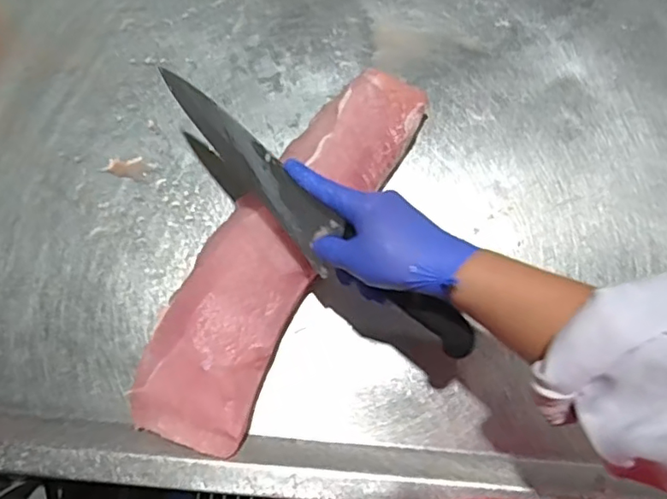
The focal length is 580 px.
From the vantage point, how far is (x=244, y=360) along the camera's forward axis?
0.52 m

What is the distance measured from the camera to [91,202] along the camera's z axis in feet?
1.97

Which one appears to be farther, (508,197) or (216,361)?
(508,197)

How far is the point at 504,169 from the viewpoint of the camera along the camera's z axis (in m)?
0.60

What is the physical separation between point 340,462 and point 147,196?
1.070 feet

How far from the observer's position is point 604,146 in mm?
613

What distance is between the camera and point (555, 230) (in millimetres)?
590

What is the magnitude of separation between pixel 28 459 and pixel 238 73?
1.408 ft

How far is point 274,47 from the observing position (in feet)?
2.09

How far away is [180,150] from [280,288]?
198 mm

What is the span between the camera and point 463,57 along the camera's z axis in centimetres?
63.3

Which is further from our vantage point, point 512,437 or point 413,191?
point 413,191

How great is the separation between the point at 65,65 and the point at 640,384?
63.2 centimetres

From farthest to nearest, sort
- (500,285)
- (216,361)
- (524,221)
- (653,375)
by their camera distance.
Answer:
(524,221)
(216,361)
(500,285)
(653,375)

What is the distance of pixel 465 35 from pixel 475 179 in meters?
0.17

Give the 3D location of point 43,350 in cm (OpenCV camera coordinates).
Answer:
(-28.1, 9.8, 56.3)

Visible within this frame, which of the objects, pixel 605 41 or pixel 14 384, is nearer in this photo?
pixel 14 384

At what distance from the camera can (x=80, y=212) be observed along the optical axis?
23.52 inches

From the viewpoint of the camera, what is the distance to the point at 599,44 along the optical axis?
24.97 inches

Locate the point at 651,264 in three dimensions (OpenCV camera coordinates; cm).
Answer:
(32.0, 1.5, 58.5)

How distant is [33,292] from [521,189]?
19.84 inches

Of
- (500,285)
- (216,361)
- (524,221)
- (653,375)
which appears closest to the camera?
(653,375)

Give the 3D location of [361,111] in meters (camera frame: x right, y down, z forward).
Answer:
(0.027, -0.136, 0.571)
